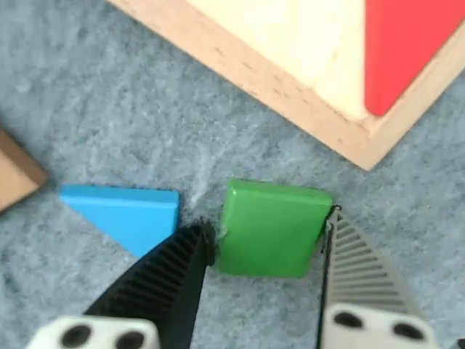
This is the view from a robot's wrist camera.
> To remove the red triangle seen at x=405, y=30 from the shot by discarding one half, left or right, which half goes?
Right
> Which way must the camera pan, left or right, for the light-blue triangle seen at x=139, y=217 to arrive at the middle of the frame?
Left
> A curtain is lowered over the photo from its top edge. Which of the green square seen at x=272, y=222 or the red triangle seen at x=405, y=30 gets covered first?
The red triangle
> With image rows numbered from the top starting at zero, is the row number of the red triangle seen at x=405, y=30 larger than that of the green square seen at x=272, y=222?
No
